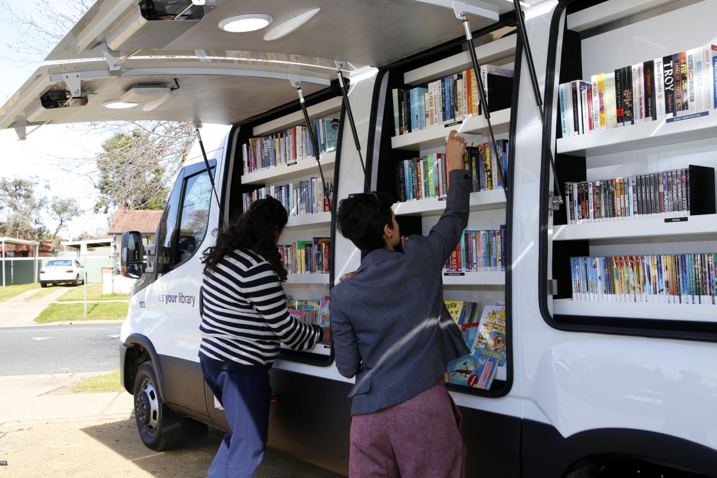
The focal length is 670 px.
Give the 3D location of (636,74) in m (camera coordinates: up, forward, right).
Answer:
(0.68, 2.74, 1.14)

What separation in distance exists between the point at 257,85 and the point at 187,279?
1.73m

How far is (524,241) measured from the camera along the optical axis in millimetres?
2832

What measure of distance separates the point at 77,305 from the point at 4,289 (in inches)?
587

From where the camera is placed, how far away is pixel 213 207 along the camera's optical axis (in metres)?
5.42

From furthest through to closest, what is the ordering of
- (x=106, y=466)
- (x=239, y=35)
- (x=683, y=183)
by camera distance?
(x=106, y=466) > (x=239, y=35) > (x=683, y=183)

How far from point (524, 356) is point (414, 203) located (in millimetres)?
1162

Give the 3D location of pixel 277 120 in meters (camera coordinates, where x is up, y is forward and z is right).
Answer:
(0.92, 5.19, -0.63)

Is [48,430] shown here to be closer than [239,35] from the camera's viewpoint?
No

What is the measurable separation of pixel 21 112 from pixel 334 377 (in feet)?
8.89

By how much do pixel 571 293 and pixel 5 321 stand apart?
2177 centimetres

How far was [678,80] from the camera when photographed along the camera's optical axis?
2.59 meters

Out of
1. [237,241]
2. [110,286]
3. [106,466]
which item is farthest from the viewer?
[110,286]

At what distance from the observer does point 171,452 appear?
6207 millimetres

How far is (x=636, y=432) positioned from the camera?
90.5 inches

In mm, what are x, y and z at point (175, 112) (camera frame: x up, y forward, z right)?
(947, 5012, -1369)

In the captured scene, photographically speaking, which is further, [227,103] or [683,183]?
[227,103]

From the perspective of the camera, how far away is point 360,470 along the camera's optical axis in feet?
9.10

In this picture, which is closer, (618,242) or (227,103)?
(618,242)

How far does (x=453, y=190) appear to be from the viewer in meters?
3.05

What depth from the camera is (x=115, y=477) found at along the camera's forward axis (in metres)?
5.52

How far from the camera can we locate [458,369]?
126 inches

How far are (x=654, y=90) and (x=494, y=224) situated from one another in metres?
1.20
